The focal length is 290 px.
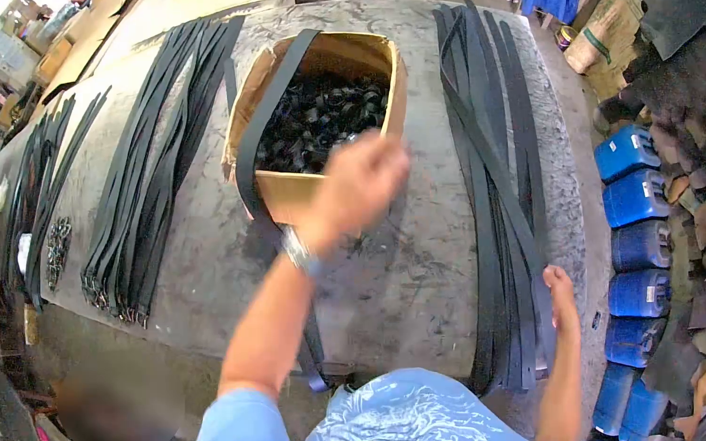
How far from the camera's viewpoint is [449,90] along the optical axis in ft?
2.264

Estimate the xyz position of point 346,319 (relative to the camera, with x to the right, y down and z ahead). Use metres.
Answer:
(-0.013, 0.205, 0.579)

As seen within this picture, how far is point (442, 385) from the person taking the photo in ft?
1.252

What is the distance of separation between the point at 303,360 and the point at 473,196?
0.517m

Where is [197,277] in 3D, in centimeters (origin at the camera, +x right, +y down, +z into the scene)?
(-39.4, 13.9, 65.1)

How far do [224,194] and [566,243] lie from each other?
0.865m

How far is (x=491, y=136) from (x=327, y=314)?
22.79 inches

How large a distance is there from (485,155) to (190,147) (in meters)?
0.792

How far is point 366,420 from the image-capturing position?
0.958 ft

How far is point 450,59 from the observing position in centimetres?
70.6

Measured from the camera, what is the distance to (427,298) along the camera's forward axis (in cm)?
57.9

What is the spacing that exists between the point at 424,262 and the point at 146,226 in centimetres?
73.4

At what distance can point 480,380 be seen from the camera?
51.6 cm

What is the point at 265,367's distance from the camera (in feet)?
0.990

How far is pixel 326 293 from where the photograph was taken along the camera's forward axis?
1.950ft

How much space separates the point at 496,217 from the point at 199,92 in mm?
919

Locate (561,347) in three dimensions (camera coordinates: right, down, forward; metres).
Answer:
(0.366, 0.208, 0.372)

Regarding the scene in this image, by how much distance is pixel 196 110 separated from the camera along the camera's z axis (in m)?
0.759
